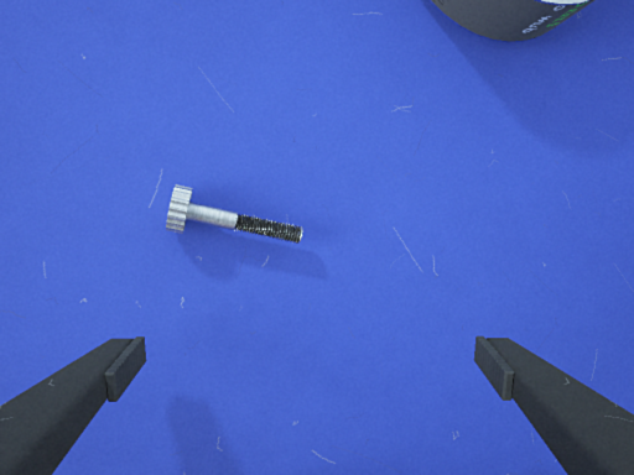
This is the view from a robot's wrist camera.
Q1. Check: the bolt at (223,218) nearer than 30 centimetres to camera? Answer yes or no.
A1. Yes.

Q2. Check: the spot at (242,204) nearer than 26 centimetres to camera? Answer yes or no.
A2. Yes.

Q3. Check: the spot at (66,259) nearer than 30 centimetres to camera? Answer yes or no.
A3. Yes.

